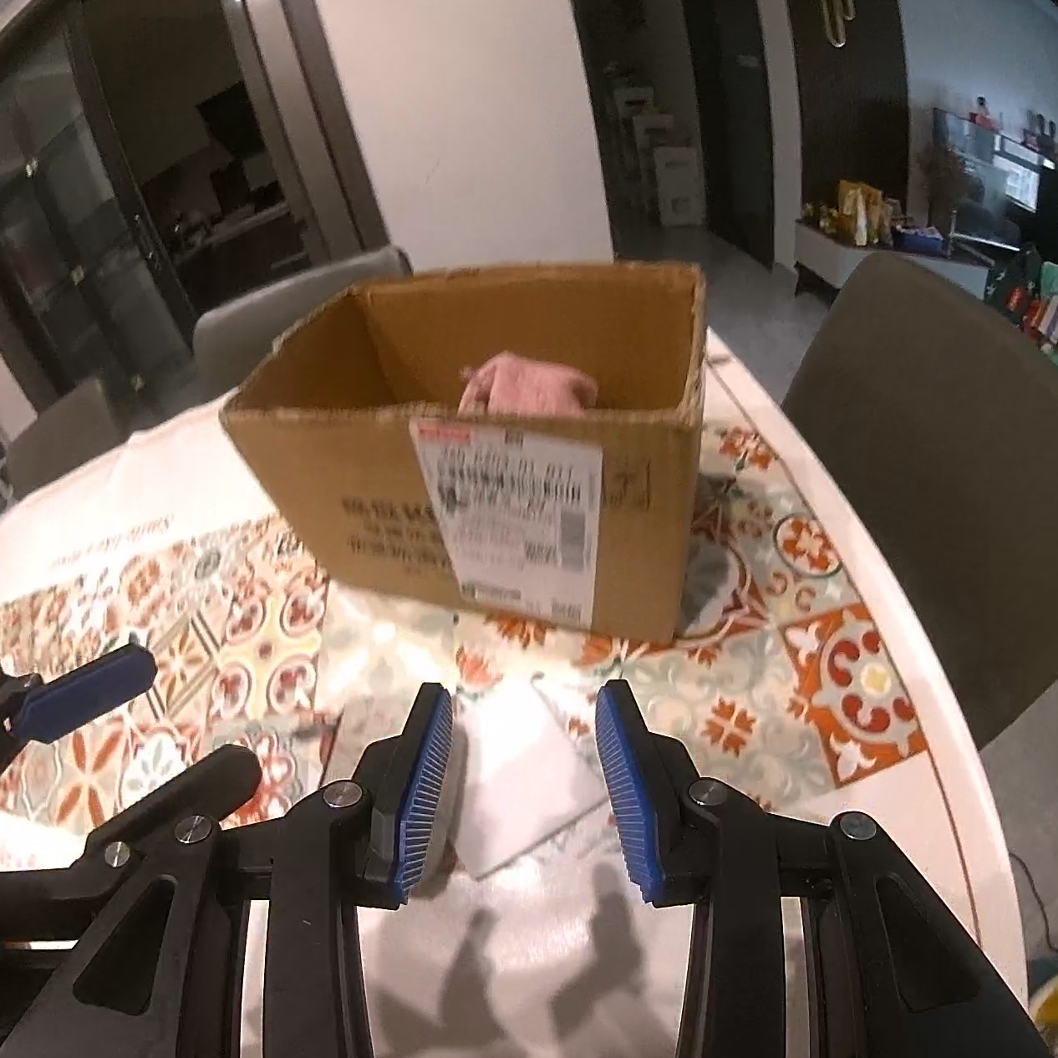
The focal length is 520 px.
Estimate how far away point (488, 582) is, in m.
0.261
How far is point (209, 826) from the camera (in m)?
0.066
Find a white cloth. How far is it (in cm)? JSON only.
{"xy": [531, 778], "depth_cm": 23.2}
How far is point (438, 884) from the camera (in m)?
0.205
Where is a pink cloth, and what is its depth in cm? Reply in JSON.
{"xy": [527, 386], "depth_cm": 25.1}
